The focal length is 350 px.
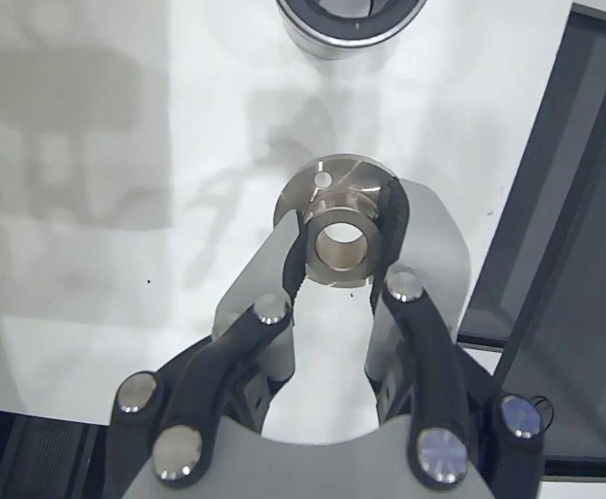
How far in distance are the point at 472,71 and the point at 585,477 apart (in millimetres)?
768

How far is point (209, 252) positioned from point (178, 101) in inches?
3.37

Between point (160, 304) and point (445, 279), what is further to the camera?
point (160, 304)

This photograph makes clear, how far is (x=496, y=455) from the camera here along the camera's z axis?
0.065 meters

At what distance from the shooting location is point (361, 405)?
265 mm

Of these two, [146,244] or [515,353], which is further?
[515,353]

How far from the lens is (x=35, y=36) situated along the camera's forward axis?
15.9 centimetres

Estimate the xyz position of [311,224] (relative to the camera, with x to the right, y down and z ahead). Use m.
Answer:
(0.002, -0.008, 0.116)

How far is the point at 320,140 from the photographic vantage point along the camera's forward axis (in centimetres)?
17.8

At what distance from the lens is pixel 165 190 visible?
0.193 m

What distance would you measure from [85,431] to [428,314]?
0.785 metres

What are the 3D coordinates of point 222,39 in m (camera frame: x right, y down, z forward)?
(-0.040, -0.099, 0.157)

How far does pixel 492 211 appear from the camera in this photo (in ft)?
0.635

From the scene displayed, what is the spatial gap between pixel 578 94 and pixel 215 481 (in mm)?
973

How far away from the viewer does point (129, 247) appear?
8.26 inches

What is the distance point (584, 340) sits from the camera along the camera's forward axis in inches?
19.51

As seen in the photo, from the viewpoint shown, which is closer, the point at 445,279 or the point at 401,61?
the point at 445,279
